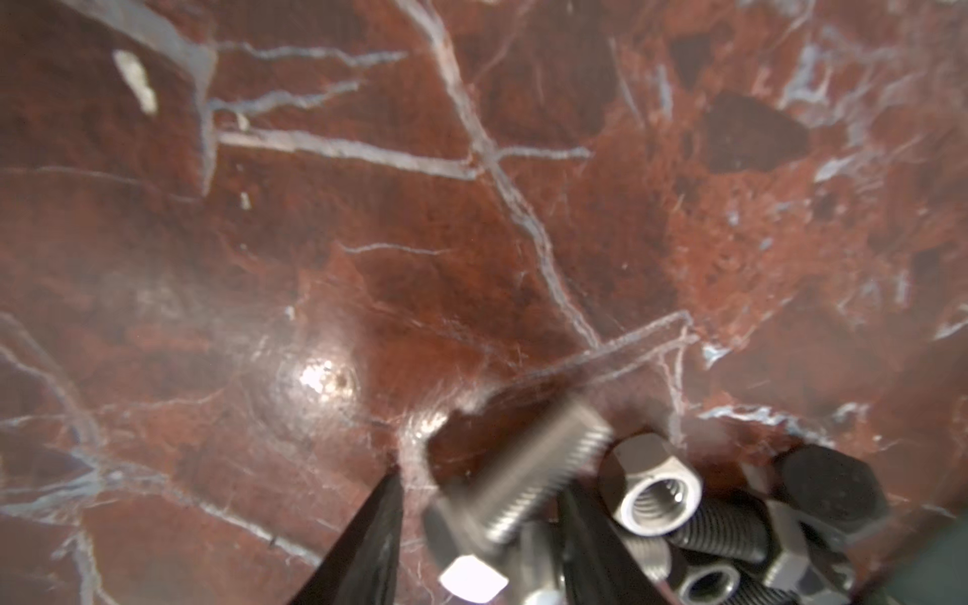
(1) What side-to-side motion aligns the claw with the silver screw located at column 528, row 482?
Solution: right: 12 millimetres
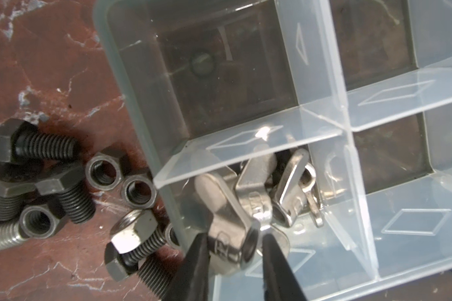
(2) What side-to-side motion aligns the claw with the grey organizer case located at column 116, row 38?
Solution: left: 45 millimetres
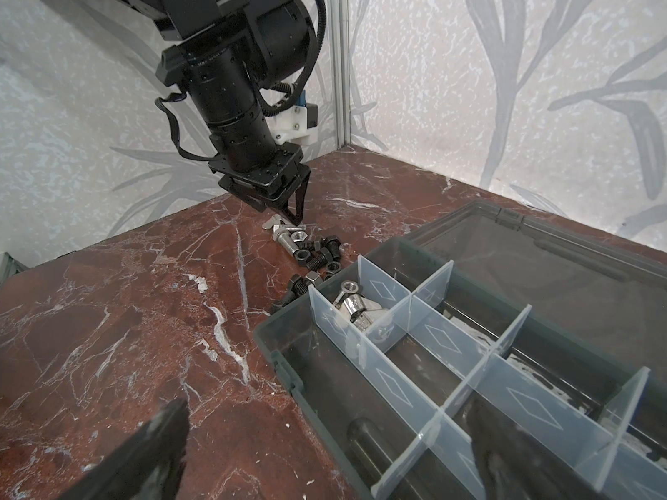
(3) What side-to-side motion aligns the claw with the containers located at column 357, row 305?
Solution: right: 35 millimetres
